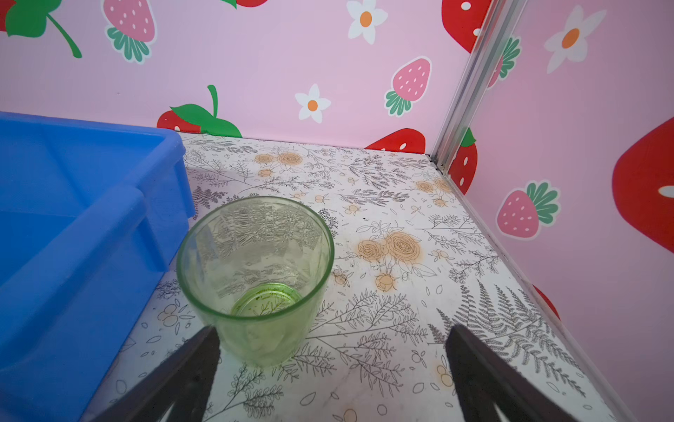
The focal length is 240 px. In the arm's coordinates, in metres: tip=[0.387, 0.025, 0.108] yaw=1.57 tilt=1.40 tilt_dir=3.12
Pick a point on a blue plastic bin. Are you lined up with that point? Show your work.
Blue plastic bin: pixel (97, 205)
Where the gripper would land if it went straight down: (311, 418)
Gap right in the image ≈ -0.128 m
Gap up in the image ≈ 0.058 m
Image right, in the arm's axes = (cos(yaw), sin(yaw)) = (cos(1.57), sin(1.57)) = (0.001, 1.000)
Image up, in the arm's axes = (-sin(yaw), cos(yaw)) = (-1.000, 0.001)
Move = gap right · image right + gap up · image up = -0.128 · (0.001, 1.000) + 0.058 · (-1.000, 0.001) = (-0.058, -0.128) m
Goal = tip + move = (0.387, 0.025) + (-0.058, -0.128) = (0.329, -0.103) m
Distance to move = √((-0.058)² + (-0.128)²) = 0.141 m
Lined up (within 0.02 m)? 0.141 ≥ 0.02, so no
